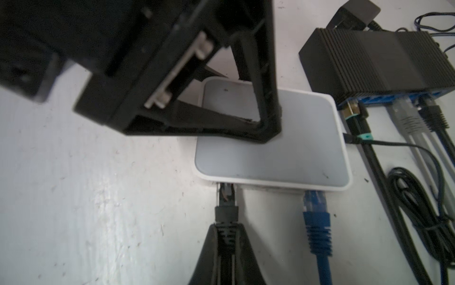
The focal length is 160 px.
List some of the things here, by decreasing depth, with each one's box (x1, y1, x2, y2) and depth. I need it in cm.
1. black power adapter: [326, 0, 381, 30]; 17.3 cm
2. blue ethernet cable: [303, 190, 332, 285]; 9.7 cm

